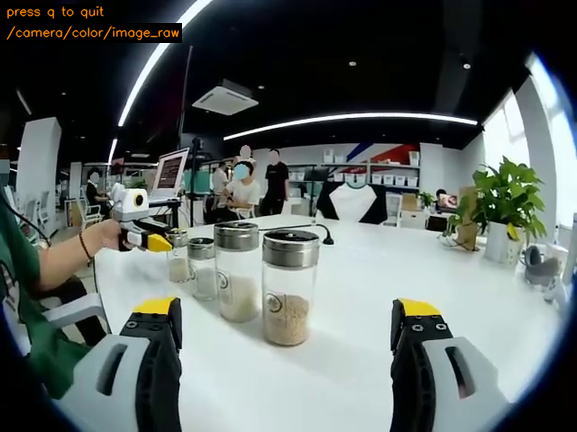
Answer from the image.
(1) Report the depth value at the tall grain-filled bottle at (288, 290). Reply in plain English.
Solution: Around 160mm.
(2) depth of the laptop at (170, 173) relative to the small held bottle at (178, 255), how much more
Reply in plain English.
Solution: It's 543mm deeper.
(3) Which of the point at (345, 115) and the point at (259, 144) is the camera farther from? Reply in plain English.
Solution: The point at (259, 144) is further.
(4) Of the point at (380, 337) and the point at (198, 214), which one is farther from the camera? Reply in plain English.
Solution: It's the point at (198, 214).
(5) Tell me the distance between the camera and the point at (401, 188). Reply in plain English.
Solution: Approximately 4056mm.
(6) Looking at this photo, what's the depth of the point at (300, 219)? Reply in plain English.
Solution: 1122mm.
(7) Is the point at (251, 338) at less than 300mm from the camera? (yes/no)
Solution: Yes
